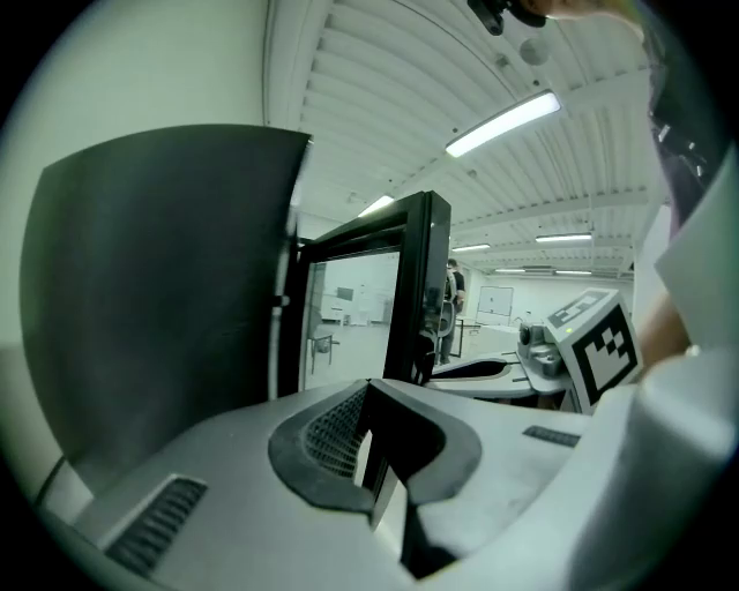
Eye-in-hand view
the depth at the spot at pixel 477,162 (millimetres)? approximately 1944 millimetres
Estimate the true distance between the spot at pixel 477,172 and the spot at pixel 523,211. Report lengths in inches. approximately 60.1 inches
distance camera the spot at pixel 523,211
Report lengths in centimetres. approximately 265.7 centimetres
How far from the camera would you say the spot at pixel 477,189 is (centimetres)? approximately 260.3 centimetres
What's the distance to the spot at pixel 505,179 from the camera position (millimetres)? approximately 2099 millimetres
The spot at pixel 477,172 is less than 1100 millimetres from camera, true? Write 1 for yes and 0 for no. 0
